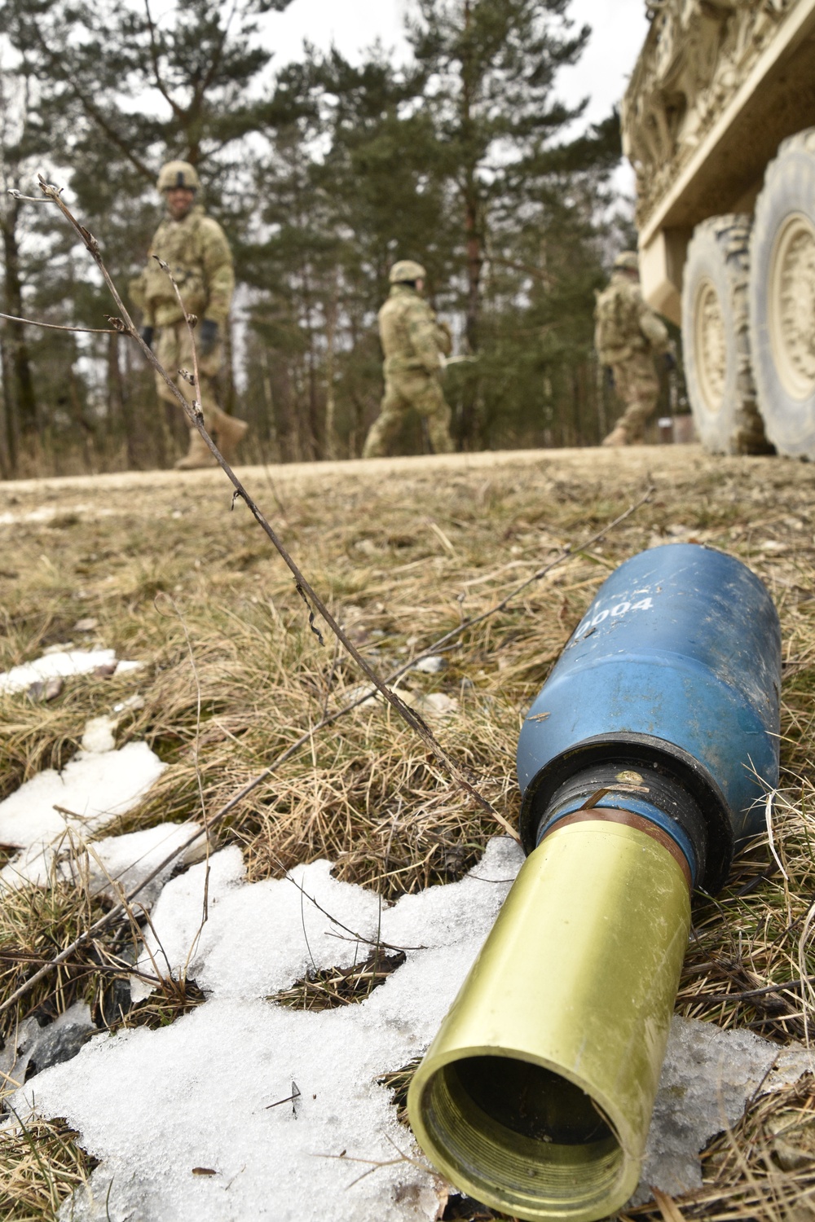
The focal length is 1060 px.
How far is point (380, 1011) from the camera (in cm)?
150.1
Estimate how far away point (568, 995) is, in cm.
125.6
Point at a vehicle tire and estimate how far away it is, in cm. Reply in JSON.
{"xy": [719, 337], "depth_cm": 483.3}
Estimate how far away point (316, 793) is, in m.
1.808
